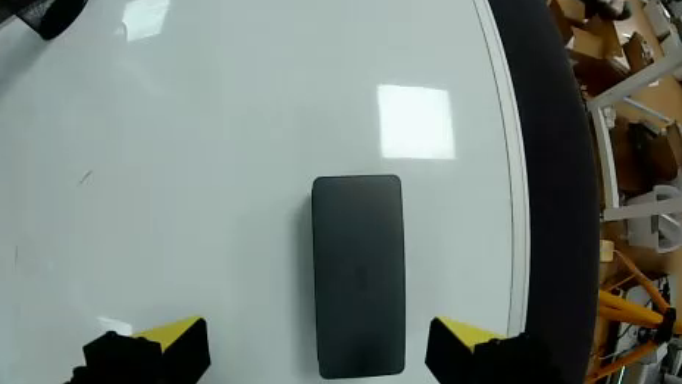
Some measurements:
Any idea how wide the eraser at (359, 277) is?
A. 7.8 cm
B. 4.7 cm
B

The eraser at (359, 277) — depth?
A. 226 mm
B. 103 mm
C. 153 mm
C

